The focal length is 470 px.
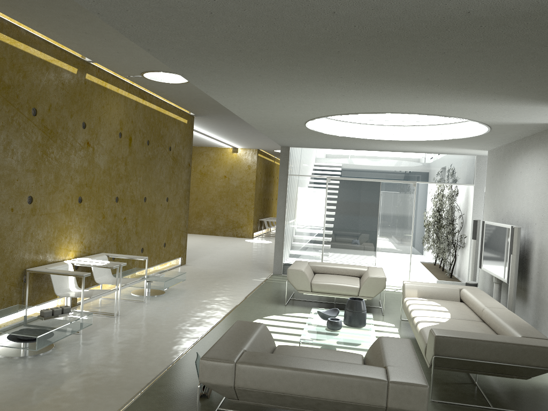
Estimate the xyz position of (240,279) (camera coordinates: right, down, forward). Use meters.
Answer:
(-0.66, 1.43, 9.16)

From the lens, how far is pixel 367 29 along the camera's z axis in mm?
2816

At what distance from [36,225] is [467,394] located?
4919 mm

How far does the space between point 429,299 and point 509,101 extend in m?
2.85

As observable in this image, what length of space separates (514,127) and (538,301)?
2163 millimetres

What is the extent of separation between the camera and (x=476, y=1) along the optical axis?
234 centimetres

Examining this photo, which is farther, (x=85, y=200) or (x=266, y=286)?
(x=266, y=286)

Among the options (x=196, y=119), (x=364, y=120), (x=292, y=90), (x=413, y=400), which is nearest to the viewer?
(x=413, y=400)

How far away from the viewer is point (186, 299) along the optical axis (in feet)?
23.7

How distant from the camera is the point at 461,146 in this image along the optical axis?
818cm

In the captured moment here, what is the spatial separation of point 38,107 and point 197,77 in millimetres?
2307

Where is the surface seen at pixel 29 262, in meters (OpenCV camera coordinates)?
(-2.82, 0.66, 5.46)

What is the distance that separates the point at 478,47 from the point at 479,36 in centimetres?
21

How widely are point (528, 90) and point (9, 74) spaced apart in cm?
503

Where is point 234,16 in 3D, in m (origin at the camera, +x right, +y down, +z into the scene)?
(-0.23, -1.09, 2.74)

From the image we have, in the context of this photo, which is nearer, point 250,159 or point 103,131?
point 103,131

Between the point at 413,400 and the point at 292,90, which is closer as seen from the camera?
the point at 413,400

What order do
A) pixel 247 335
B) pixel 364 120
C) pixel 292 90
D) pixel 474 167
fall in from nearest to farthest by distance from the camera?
pixel 247 335, pixel 292 90, pixel 364 120, pixel 474 167

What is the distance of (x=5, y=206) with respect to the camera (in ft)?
16.5

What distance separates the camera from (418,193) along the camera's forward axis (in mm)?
15424

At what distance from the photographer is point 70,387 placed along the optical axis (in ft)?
12.8

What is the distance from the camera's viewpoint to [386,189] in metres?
9.59

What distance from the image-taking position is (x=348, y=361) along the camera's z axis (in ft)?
12.1
